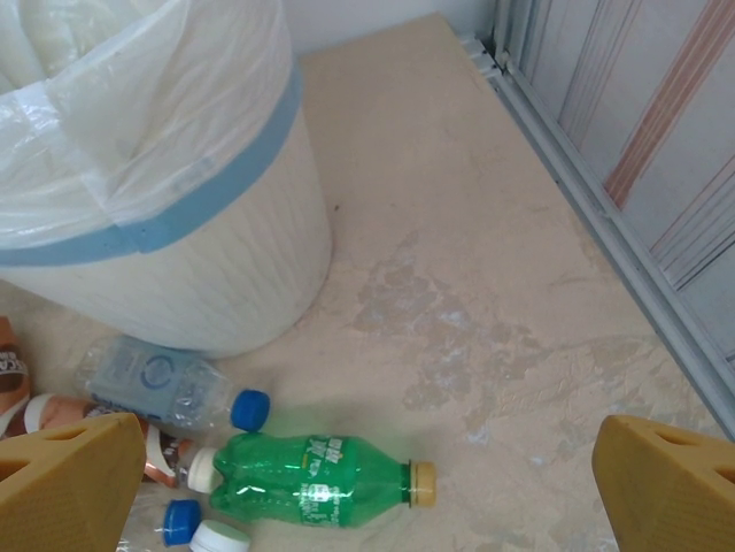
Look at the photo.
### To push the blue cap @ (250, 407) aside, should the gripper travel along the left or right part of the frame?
left

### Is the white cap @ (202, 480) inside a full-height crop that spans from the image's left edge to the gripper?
yes

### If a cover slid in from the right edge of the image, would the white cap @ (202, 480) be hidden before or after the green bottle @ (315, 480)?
after

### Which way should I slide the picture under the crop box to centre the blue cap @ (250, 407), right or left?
right

